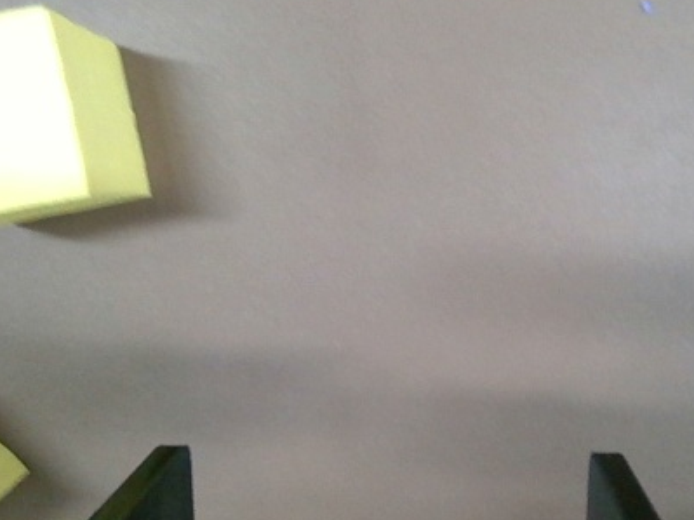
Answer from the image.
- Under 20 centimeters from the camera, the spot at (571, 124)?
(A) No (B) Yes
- A
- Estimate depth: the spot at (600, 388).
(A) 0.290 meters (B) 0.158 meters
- A
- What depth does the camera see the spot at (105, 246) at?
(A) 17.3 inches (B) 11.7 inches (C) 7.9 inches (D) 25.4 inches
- B
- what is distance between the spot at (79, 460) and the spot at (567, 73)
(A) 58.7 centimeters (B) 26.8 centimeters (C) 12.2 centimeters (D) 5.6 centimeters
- B
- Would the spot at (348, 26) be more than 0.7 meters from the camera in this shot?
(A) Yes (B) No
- B
